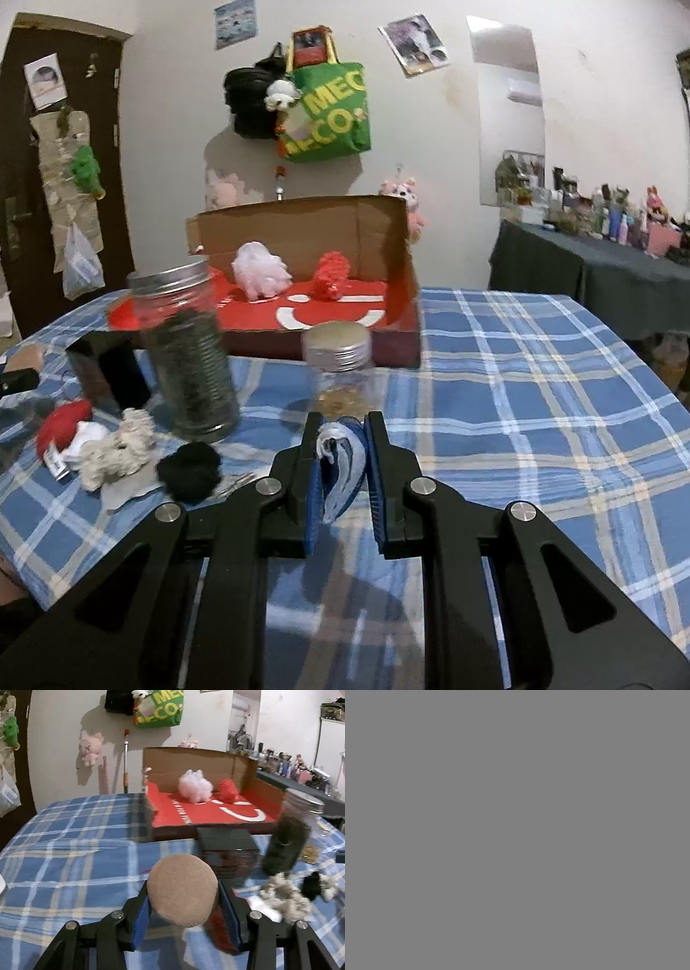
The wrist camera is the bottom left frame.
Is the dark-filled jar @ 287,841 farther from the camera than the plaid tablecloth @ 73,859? No
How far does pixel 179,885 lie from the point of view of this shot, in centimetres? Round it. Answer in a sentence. Its depth is about 10 cm.
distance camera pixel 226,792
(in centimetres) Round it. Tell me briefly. Around 44 cm.
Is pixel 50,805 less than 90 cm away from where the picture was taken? Yes
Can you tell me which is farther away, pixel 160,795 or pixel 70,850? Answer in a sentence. Pixel 160,795 is the more distant one.
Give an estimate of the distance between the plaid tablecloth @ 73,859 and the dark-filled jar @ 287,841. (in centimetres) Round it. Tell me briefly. Estimated: 31 cm.
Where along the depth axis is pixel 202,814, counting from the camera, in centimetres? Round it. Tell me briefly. Around 36 cm.
